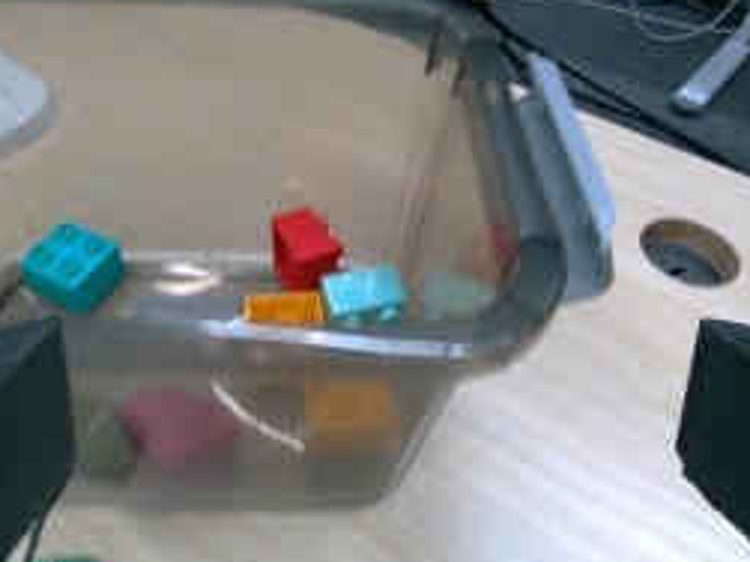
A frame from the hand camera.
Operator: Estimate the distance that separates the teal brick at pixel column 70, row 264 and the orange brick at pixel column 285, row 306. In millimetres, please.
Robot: Best guess: 98 millimetres.
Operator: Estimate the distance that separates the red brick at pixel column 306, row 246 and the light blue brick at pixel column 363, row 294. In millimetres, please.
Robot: Best guess: 34 millimetres.
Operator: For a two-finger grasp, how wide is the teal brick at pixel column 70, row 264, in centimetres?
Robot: That'd be about 3.7 centimetres.
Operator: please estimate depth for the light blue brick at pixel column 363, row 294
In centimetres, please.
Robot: I'd estimate 26.7 centimetres.
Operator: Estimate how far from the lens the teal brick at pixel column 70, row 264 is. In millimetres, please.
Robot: It's roughly 287 millimetres from the lens.
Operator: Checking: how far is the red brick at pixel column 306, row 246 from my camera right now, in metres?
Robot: I'd estimate 0.281 metres.
